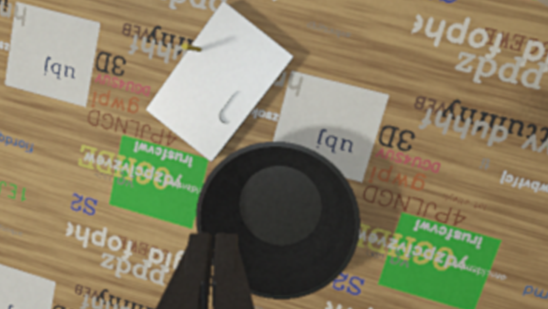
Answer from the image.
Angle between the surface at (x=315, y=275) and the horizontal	68°
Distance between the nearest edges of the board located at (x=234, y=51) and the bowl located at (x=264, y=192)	17 millimetres
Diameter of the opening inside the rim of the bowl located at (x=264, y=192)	115 millimetres
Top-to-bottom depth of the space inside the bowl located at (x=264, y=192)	44 millimetres
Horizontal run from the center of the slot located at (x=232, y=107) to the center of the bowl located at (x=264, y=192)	90 millimetres
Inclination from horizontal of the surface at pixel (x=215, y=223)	63°
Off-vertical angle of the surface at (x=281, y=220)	90°
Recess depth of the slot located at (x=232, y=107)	7 millimetres
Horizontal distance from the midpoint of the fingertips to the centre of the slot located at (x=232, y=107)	45 millimetres
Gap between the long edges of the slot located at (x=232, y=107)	12 millimetres
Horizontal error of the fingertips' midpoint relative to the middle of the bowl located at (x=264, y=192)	50 millimetres
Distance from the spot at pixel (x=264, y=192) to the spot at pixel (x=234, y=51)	118 millimetres
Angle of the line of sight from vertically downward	11°
